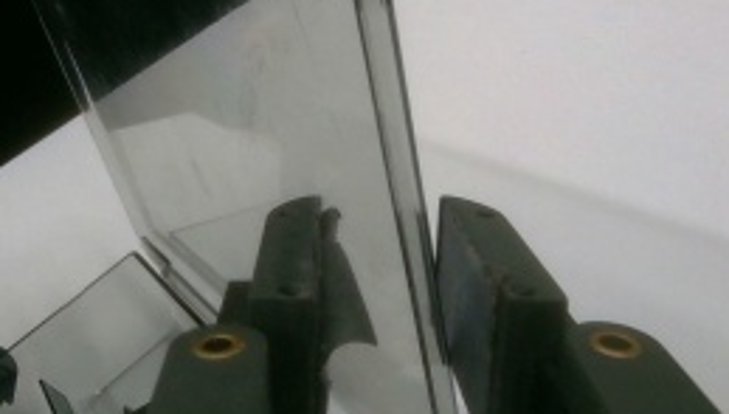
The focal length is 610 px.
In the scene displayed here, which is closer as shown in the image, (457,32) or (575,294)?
(575,294)

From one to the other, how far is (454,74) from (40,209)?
0.301 m

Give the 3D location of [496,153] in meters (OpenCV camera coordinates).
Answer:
(0.063, -0.026, 0.298)

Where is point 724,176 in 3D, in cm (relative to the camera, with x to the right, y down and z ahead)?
(13.6, -1.2, 24.1)

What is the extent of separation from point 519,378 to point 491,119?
0.256 metres

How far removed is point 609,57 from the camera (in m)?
0.329

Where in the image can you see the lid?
(220, 80)

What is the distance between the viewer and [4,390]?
22.7 centimetres

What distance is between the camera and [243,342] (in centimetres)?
6.9

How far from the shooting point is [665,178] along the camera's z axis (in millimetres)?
250

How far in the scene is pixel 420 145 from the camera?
1.064 feet

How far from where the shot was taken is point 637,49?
1.069 feet

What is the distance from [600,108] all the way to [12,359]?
27.9 cm

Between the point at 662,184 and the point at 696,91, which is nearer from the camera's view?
the point at 662,184

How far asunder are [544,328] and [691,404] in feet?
0.057

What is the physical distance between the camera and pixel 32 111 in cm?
71.7

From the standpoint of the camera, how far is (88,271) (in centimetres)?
34.0

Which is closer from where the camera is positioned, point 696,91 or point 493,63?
point 696,91
